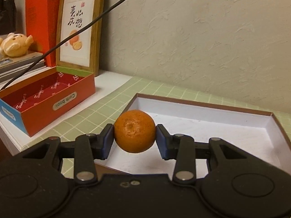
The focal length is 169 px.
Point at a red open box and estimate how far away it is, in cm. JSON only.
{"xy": [48, 101], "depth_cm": 32.9}
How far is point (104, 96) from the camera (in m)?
0.461
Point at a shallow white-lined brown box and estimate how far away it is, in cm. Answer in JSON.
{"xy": [252, 138], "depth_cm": 29.0}
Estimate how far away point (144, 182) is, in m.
0.058
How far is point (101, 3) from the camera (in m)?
0.524
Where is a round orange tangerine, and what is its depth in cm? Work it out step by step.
Location: (134, 131)
Endpoints: (134, 109), (134, 153)
Size in pixels = 153 - 109 = 44 px
Physical size: about 3.9 cm
Depth = focal length * physical size / size in pixels = 169 * 3.9 / 44 = 15.0 cm
